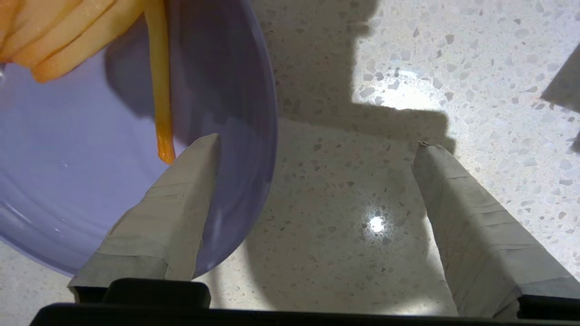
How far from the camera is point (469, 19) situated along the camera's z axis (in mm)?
115

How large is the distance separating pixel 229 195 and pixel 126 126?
6.9 centimetres

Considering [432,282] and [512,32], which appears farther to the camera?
[432,282]

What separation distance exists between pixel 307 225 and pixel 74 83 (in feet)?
0.476

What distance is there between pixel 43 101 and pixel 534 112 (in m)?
0.242

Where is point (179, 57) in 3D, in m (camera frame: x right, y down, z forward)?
(-0.054, -0.052, 0.142)

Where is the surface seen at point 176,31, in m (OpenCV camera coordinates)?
(-0.053, -0.063, 0.137)

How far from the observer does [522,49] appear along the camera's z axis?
116 mm

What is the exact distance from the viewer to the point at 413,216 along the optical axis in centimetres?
14.5

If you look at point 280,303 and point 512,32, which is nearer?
point 512,32

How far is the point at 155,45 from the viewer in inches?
5.27

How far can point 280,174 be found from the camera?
0.149m

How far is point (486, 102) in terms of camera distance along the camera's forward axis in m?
0.124

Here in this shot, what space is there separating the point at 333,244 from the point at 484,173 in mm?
81

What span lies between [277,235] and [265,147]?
0.056 m

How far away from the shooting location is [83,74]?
0.152 m

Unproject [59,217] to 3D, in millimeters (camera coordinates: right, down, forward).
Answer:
(-140, 33, 177)

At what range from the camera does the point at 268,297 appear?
0.180 meters

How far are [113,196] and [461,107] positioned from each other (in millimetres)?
194

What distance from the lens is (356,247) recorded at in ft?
0.515
